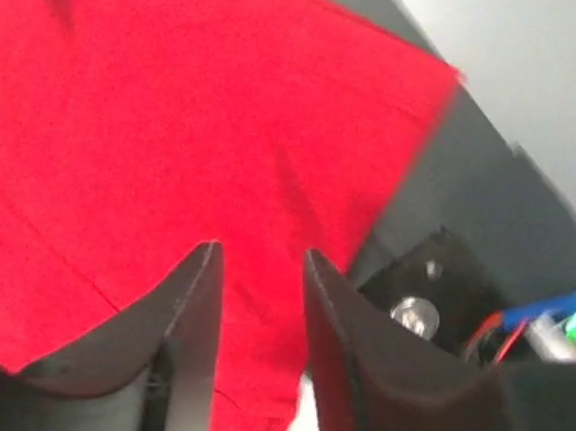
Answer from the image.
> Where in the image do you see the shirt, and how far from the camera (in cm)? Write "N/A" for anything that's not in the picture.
column 123, row 91, 24 centimetres
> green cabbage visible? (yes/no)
No
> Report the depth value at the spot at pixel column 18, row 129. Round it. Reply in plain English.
About 24 centimetres from the camera.
